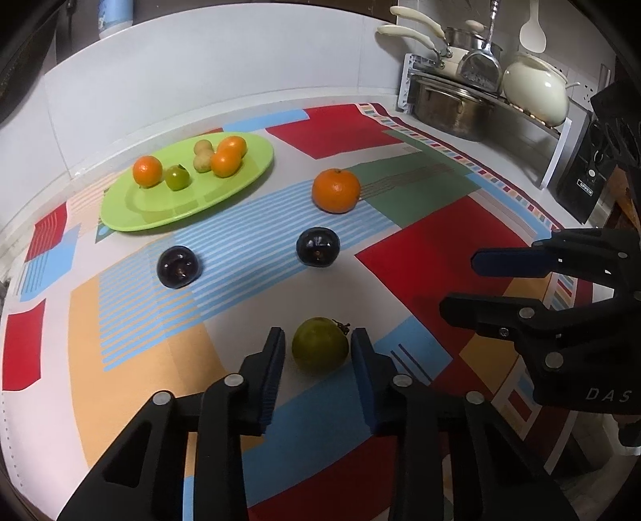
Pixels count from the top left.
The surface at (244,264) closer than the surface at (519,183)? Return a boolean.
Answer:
true
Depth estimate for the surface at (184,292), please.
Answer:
Looking through the camera, the surface at (184,292) is about 150 mm away.
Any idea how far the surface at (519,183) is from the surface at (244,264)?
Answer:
From the surface at (519,183) to the surface at (244,264) it is 462 mm.
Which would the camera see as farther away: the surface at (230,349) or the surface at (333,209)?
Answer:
Between the surface at (230,349) and the surface at (333,209), the more distant from the lens is the surface at (333,209).
